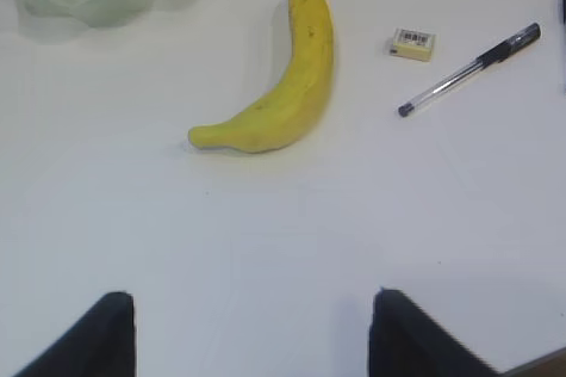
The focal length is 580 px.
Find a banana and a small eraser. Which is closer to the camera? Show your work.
Banana: pixel (290, 111), depth ≈ 41.5 cm
Small eraser: pixel (409, 43), depth ≈ 47.8 cm
Comparison: 41.5 < 47.8
Answer: banana
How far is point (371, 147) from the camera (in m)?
0.430
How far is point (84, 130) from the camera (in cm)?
46.0
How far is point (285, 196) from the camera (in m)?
0.409
